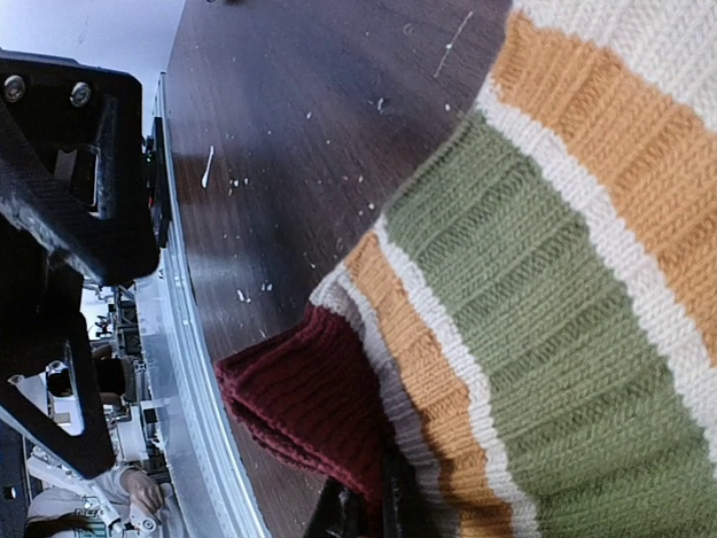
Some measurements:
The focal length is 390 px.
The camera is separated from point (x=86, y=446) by 103 mm.
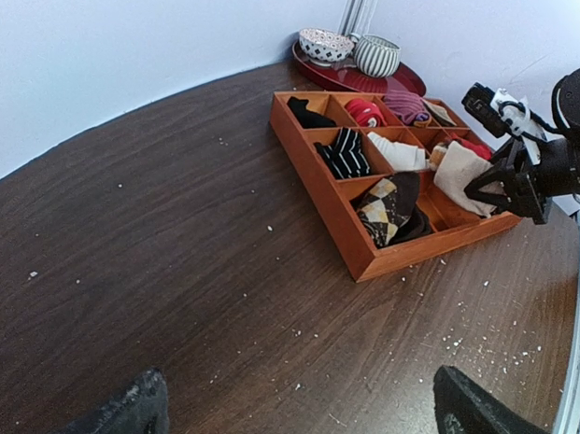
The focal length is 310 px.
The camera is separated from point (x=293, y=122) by 363 mm.
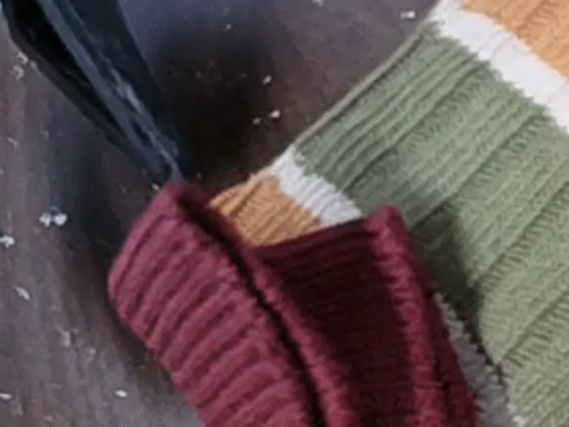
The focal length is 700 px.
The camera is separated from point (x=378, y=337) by 88 mm.
